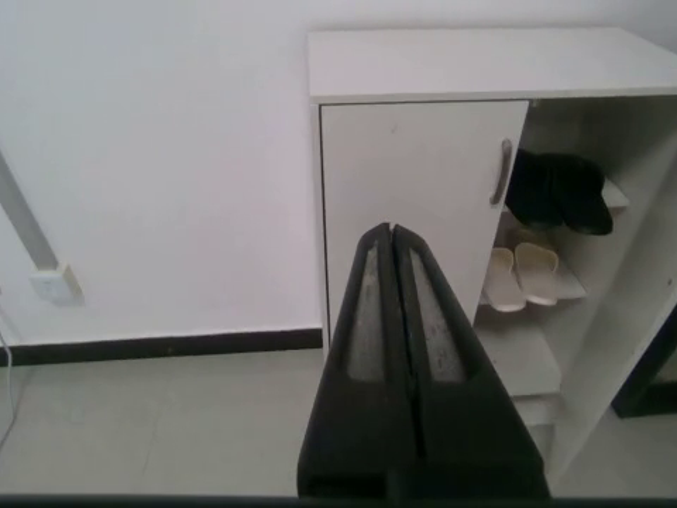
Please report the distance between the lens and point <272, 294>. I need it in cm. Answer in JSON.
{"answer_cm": 112.4}
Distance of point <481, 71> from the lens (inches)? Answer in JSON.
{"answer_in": 22.8}
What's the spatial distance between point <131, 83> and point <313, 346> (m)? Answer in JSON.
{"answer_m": 0.746}
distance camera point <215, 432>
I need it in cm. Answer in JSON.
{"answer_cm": 108.1}
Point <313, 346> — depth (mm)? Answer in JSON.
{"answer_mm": 1233}
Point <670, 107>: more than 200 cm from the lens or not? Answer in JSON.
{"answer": false}
